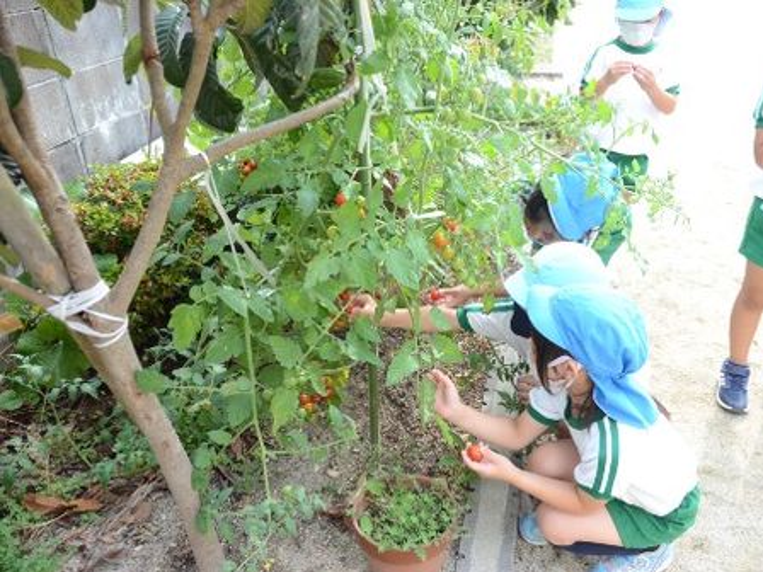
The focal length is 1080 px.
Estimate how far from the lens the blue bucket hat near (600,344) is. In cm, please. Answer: ~203.1 cm.
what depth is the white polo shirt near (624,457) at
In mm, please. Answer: ~2135 mm.
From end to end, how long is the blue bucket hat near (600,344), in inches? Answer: ~12.7 in.
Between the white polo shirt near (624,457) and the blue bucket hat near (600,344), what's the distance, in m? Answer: ~0.258 m.
